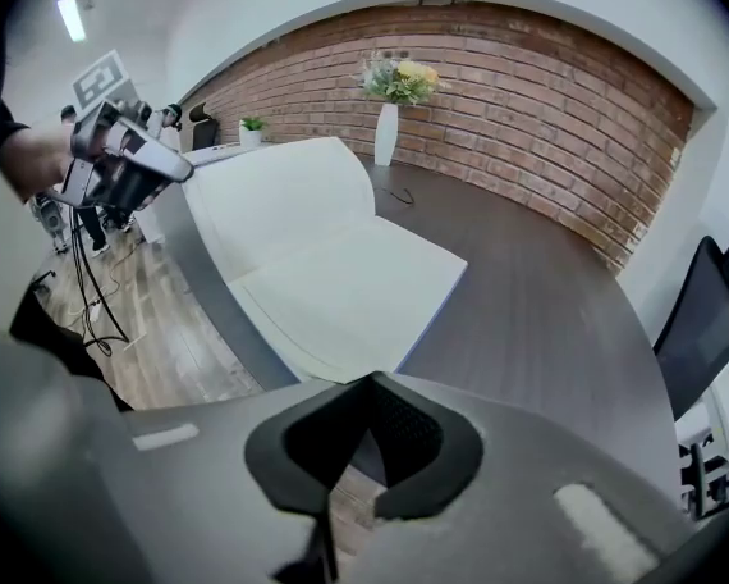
Query: The spot at pixel (x=306, y=256): less than 29 cm from camera? Reply YES or NO.
Result: YES
Query: What is the distance between the camera and the spot at pixel (x=415, y=261), in centimeters? Tell me briefly.
Result: Around 19.8 cm.
Query: What is the depth value of the notebook seen at (x=333, y=277), in centimeters? Answer in a sentence.
Result: It's 17.0 cm away.
Query: Which one is less deep in the scene, the spot at pixel (x=237, y=275) or the spot at pixel (x=446, y=278)? Answer in a sentence.
Result: The spot at pixel (x=237, y=275) is nearer.
